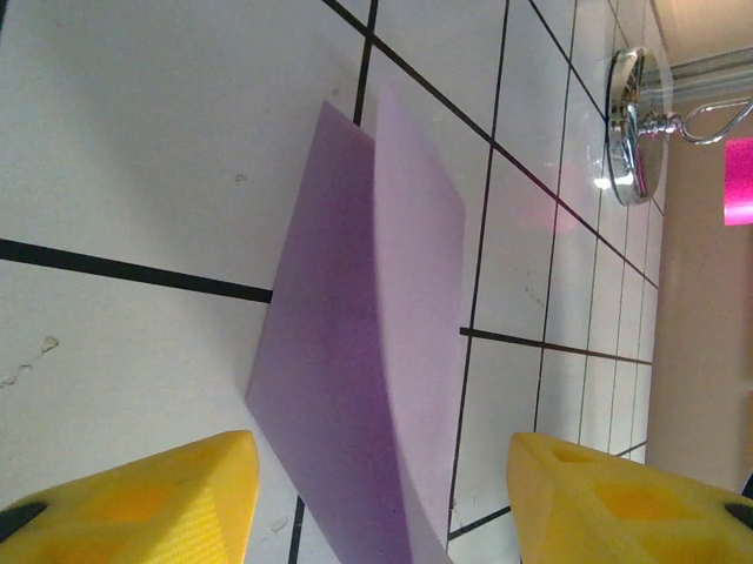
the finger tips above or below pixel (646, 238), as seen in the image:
below
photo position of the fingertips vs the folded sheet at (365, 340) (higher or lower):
lower
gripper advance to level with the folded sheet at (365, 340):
8 centimeters
